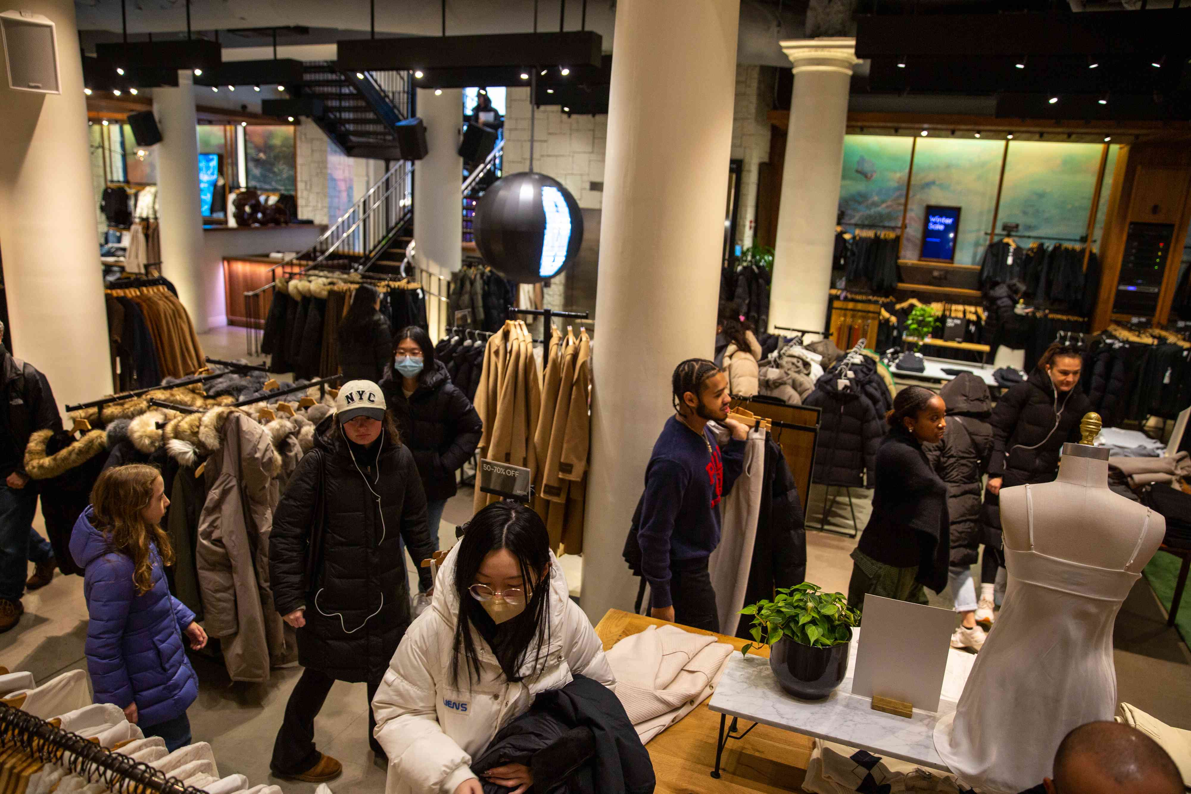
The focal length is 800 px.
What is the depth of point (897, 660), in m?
2.117
